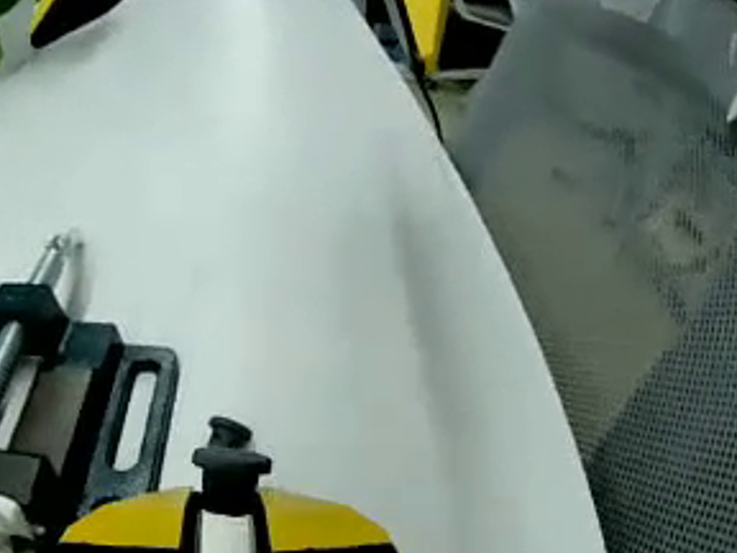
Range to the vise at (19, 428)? 17.2 cm
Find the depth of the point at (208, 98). 50.8 cm
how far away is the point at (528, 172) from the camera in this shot 36.6 cm
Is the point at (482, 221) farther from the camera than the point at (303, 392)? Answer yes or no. Yes
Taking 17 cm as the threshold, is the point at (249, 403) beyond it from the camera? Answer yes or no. Yes
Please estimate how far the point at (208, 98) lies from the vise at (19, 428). 41.5 cm
